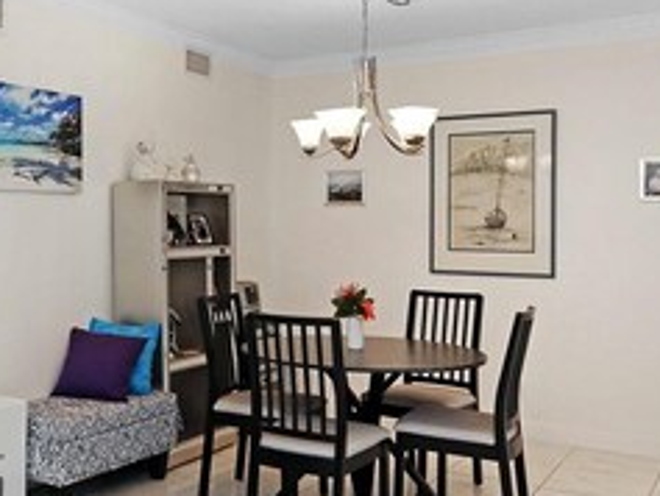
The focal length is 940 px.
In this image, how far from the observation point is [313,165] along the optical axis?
268 inches

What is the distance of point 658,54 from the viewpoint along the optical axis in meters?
5.98

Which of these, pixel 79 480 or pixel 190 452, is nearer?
pixel 79 480

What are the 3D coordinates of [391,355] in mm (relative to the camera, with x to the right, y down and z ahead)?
(250, 478, 4248)

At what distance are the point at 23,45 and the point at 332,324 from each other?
2.11 m

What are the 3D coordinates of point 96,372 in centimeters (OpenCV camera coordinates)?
(-116, 61, 452)

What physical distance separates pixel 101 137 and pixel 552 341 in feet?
9.96

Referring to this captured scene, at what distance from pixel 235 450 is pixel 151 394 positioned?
3.16 ft

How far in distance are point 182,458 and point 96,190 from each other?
1541mm

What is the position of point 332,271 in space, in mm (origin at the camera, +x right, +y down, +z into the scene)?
(-8, 176, 6709)

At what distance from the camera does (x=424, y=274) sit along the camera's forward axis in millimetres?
6467

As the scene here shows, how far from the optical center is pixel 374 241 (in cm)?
660

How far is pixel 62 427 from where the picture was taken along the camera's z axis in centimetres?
404

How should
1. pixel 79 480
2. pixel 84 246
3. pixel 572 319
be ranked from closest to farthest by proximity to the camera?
pixel 79 480, pixel 84 246, pixel 572 319

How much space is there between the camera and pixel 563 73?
617cm

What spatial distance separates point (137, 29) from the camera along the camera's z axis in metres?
5.33

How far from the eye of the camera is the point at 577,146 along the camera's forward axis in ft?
20.1

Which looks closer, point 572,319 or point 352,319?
point 352,319

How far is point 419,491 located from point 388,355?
0.83m

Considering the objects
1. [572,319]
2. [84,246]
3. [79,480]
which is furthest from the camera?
[572,319]

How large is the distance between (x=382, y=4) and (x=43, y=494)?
3132 mm

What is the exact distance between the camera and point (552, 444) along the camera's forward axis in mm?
6079

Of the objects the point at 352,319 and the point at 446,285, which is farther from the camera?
the point at 446,285
